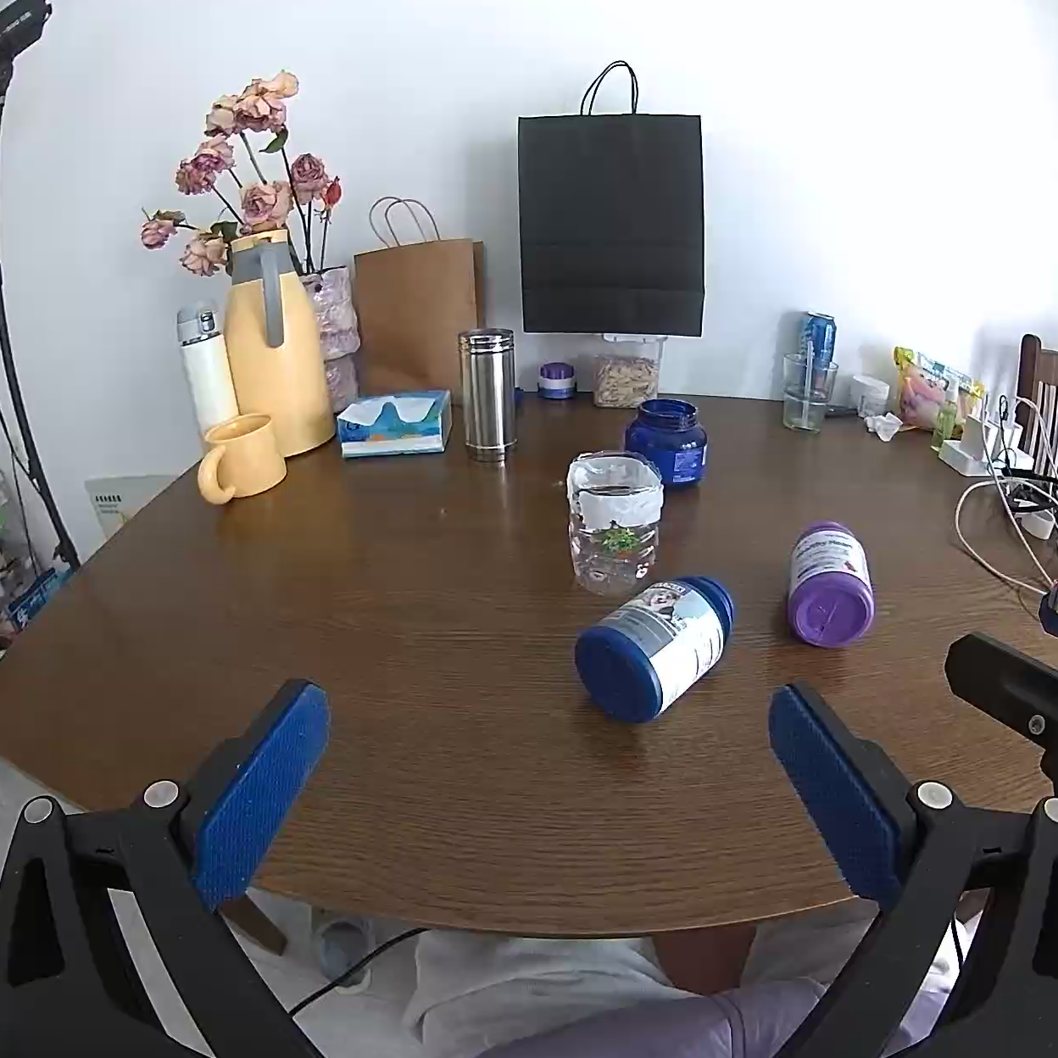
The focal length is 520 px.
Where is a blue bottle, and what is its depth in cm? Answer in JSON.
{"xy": [657, 648], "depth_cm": 26.1}
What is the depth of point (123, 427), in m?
0.93
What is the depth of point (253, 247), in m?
0.50
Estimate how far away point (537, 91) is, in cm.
58.8
